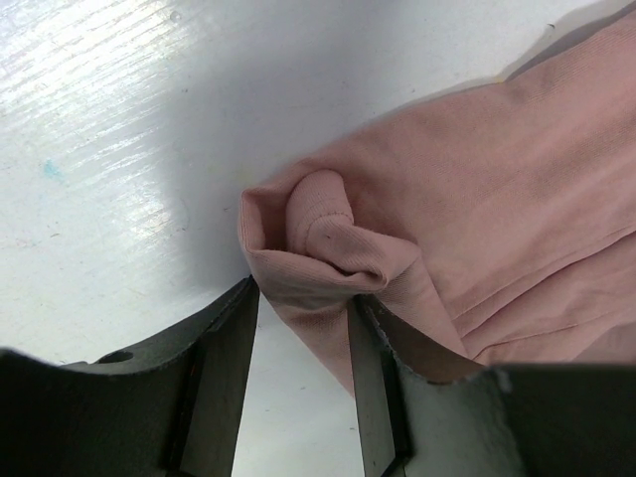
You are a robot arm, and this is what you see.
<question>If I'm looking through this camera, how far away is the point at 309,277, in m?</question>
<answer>0.127</answer>
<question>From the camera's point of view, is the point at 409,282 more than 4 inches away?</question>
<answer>Yes.</answer>
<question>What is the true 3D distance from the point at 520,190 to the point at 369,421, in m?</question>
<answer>0.111</answer>
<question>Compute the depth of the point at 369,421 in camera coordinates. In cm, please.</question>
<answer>8.8</answer>
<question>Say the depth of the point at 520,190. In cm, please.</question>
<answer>15.2</answer>
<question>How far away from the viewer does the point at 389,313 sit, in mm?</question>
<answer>107</answer>
